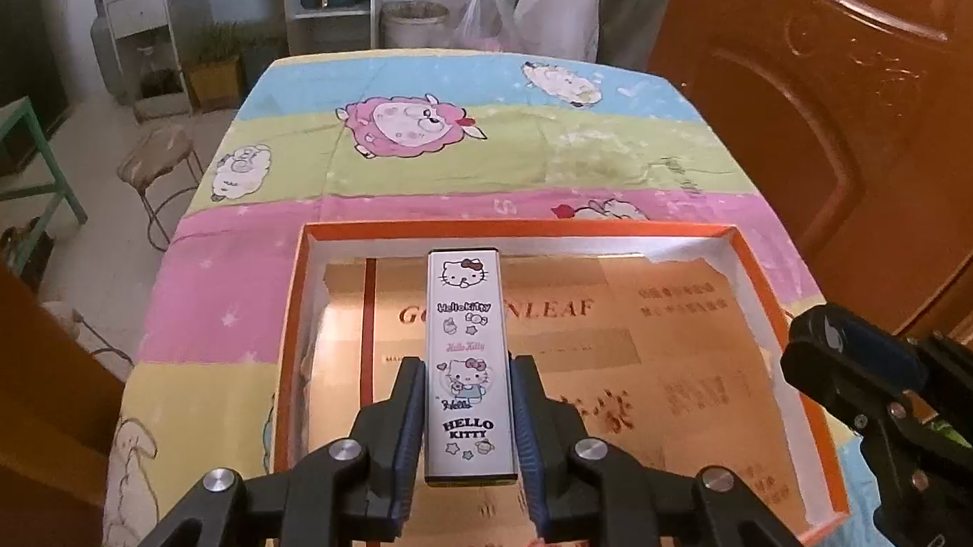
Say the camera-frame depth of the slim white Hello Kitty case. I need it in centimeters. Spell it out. Twelve centimetres
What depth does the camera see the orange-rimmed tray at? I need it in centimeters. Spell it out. Twenty-seven centimetres
